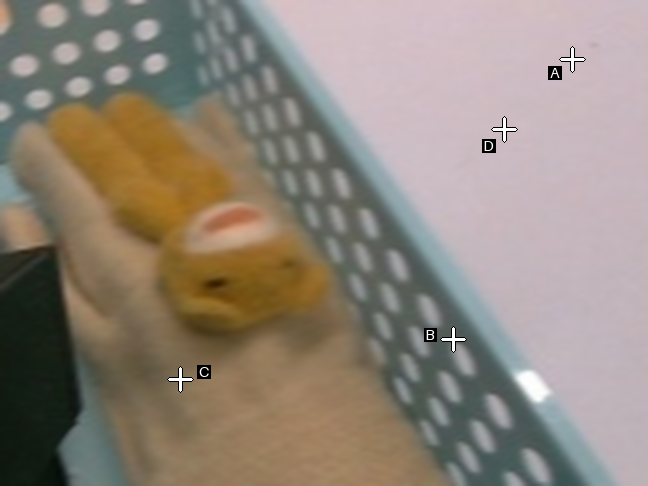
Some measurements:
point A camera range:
34.0 centimetres
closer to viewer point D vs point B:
point B
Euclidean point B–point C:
7.3 centimetres
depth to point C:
19.5 centimetres
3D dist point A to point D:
6.1 centimetres
